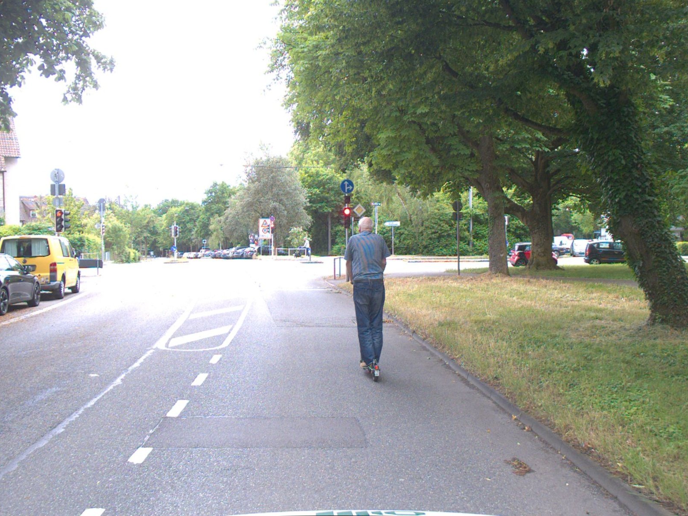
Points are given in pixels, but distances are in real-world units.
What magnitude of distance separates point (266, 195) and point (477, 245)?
24087mm

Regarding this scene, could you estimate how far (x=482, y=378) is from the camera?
8182 mm

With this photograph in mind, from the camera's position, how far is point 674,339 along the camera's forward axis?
9.05 meters

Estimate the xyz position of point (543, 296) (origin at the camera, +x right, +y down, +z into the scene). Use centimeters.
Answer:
(441, 82, 1543)

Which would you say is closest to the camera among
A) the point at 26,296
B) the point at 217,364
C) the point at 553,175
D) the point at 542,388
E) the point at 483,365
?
the point at 542,388

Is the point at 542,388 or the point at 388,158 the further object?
the point at 388,158

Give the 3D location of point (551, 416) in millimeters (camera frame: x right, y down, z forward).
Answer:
(1805, 1319, 6085)

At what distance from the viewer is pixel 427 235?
60.9 m

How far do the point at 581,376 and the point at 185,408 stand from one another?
13.2ft

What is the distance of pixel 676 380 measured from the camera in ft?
22.0

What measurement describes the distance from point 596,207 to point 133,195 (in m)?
73.5

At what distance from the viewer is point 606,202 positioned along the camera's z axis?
1027 centimetres

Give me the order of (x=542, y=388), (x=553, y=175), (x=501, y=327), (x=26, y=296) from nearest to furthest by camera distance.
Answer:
1. (x=542, y=388)
2. (x=501, y=327)
3. (x=26, y=296)
4. (x=553, y=175)

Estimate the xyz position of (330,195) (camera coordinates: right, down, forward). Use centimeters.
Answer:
(-159, -671, 7857)

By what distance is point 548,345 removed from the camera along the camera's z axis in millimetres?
9108

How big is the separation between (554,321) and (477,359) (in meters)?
3.20

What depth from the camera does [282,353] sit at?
34.0ft

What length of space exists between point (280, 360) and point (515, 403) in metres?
3.79

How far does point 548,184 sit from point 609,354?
2384 cm

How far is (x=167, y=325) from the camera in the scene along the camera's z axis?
13907 millimetres

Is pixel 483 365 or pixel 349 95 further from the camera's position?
pixel 349 95

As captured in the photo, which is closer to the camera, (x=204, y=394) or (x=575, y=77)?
(x=204, y=394)

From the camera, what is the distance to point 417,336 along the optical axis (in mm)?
12202
